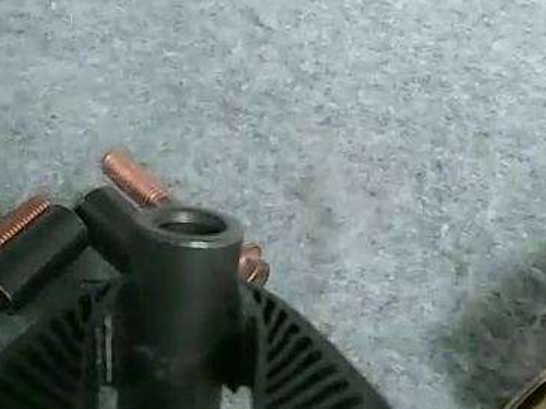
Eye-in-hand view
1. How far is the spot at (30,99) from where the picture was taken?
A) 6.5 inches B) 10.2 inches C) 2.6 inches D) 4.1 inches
B
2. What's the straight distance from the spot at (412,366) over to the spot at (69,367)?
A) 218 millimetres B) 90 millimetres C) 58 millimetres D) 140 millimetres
D
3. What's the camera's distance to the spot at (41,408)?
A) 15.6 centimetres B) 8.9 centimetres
B
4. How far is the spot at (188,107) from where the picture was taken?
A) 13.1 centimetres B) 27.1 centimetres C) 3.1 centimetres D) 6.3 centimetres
B
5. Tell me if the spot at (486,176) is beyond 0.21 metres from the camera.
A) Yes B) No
A
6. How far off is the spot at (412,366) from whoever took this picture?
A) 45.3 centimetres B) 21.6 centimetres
B
